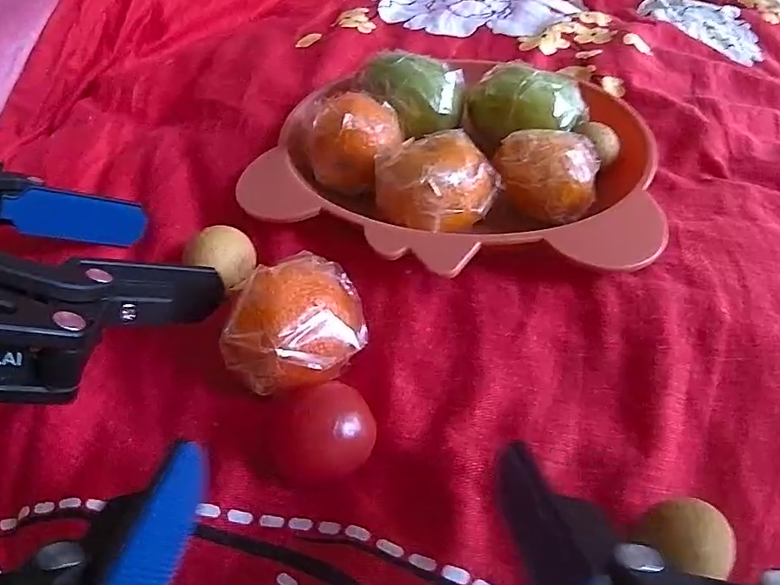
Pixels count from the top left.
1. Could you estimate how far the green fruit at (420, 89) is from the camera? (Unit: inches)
8.1 in.
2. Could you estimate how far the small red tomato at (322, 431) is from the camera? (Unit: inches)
5.3 in.
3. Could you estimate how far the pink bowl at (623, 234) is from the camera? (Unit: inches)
6.1 in.
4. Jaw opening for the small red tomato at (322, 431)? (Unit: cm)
2.8 cm.
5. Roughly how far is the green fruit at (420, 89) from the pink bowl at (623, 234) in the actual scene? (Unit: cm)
10.3 cm.
